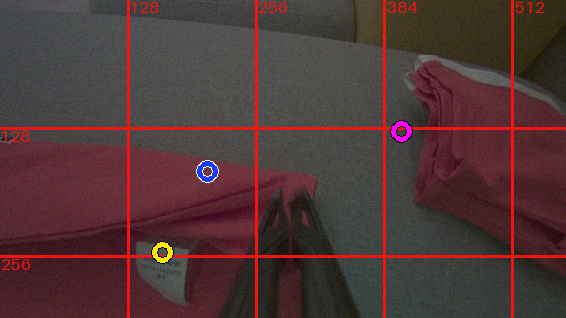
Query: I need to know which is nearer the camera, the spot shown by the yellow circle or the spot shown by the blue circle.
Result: The spot shown by the yellow circle.
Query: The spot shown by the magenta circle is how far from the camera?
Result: Approx. 22.9 cm.
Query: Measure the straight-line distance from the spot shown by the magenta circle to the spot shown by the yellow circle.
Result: Approx. 21.1 cm.
